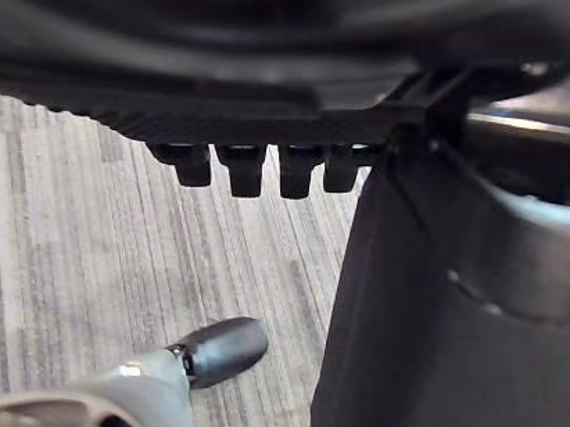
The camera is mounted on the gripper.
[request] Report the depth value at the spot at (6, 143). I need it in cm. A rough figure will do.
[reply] approximately 60 cm
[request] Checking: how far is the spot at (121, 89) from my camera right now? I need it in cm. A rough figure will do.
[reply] approximately 6 cm
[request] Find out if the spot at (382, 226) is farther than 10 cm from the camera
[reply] nope
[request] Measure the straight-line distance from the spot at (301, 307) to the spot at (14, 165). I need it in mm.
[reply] approximately 472 mm
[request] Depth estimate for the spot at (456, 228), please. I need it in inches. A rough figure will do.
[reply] approximately 2 in
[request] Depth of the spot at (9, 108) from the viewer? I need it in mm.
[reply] approximately 618 mm
